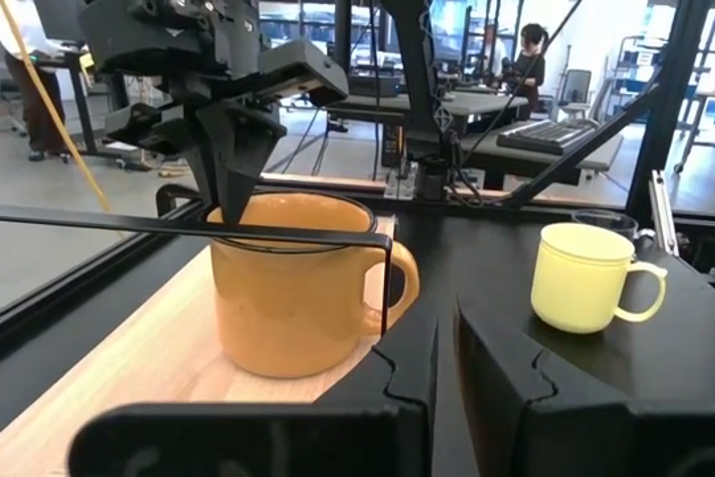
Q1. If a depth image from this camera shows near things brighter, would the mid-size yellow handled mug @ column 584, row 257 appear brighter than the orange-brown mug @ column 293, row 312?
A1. No.

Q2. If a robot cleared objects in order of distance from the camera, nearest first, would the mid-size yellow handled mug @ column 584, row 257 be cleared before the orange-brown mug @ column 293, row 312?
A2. No.

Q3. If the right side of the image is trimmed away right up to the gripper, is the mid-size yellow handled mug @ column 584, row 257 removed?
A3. Yes.

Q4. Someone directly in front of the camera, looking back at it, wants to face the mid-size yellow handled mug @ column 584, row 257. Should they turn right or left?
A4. Left.

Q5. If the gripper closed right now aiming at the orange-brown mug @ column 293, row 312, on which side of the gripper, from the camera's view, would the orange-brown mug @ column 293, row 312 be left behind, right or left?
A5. Left.

